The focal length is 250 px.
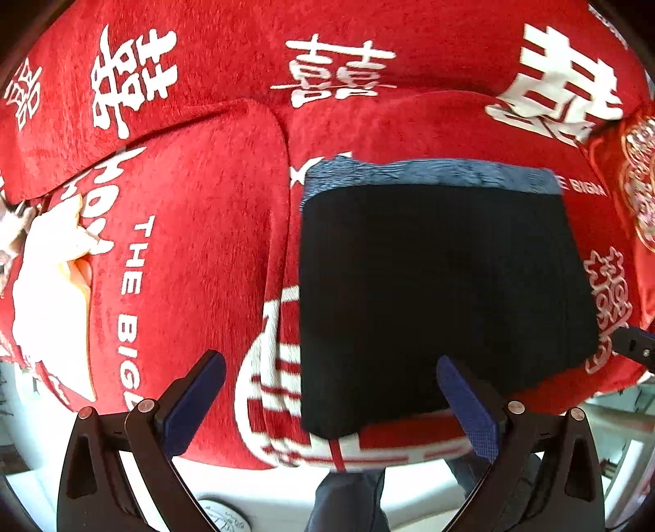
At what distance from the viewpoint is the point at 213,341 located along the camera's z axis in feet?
0.748

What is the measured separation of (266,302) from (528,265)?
9.43 inches

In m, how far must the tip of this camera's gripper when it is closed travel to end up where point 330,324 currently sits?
0.026

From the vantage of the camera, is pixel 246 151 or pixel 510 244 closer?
pixel 510 244

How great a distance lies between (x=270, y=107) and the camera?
1.112 ft

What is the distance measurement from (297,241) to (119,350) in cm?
25.6

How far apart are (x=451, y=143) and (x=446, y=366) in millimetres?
295

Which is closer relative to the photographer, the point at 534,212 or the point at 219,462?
the point at 534,212

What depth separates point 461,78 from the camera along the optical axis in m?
0.259

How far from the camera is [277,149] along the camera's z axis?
0.304m

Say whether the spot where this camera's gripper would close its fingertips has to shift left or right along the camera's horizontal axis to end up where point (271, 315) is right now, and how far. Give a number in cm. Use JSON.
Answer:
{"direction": "left", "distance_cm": 5.7}

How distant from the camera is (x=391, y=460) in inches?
8.46

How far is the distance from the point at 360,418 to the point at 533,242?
18.6cm

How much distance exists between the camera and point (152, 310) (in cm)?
22.8

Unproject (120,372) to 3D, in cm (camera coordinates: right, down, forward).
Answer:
(-25.3, 11.4, 21.2)

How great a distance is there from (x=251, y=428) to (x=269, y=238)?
0.207 meters

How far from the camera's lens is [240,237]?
10.32 inches

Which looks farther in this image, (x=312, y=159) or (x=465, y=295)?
(x=312, y=159)

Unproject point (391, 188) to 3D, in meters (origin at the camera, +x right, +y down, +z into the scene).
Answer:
(0.045, -0.065, 0.172)

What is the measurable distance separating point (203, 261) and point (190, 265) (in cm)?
1.6

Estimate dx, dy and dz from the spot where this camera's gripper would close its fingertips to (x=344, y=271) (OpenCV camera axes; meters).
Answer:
(0.010, -0.039, 0.031)

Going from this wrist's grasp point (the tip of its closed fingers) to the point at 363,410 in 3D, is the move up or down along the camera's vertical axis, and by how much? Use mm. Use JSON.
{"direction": "down", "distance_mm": 48}

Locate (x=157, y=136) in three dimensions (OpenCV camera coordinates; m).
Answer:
(-0.300, -0.247, 0.313)

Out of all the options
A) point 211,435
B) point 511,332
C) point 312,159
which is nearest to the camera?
point 511,332

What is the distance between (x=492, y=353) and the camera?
5.42 inches

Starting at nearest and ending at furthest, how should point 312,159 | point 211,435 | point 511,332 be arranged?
point 511,332, point 211,435, point 312,159

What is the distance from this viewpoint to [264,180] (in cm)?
29.3
